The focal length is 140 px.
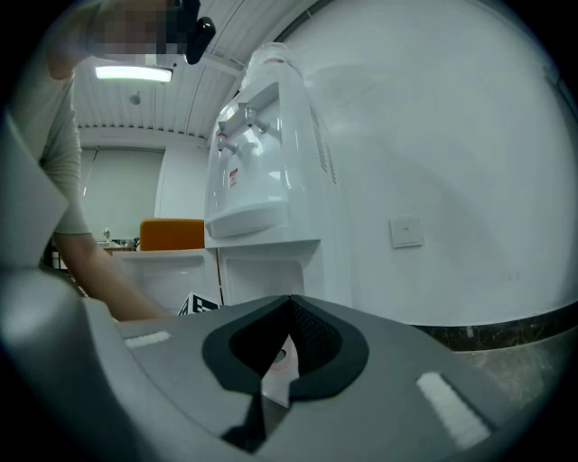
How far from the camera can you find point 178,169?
2206mm

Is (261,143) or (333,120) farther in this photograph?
(333,120)

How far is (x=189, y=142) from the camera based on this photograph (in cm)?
231.4

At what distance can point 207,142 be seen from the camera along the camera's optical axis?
2.569 m

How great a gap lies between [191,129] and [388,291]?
3.837m

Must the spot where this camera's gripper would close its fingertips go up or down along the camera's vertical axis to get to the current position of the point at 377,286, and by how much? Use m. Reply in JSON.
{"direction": "down", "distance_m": 0.136}

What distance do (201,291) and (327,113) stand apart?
2.745ft

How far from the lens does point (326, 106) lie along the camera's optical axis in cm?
48.6

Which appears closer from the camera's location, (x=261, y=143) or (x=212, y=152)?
(x=261, y=143)

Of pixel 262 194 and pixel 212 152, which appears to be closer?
pixel 262 194

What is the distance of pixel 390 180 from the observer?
345 mm

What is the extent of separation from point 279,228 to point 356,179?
37.8cm

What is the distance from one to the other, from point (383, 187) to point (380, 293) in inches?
13.39

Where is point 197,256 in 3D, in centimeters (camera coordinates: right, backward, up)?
(-25.8, -33.0, -7.8)

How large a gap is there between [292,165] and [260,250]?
6.61 inches

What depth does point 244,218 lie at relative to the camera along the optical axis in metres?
0.199

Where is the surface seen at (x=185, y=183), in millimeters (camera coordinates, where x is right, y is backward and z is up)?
(-2135, -2292, 919)

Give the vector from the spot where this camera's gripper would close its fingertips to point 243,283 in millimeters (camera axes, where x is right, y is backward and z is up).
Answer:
(-129, -259, -107)

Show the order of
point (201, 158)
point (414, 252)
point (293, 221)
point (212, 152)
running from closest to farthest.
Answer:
point (293, 221) < point (414, 252) < point (212, 152) < point (201, 158)

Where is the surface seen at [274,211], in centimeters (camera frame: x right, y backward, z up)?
(-2.3, -18.5, 2.4)

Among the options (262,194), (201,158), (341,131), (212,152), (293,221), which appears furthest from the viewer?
(201,158)

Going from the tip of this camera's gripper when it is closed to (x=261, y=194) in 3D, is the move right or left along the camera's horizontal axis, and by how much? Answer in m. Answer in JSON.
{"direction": "left", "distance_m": 0.049}

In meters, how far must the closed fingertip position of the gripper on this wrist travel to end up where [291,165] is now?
0.170

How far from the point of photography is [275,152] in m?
0.242

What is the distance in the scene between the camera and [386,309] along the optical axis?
13.84 inches

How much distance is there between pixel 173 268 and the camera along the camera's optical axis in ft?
1.001
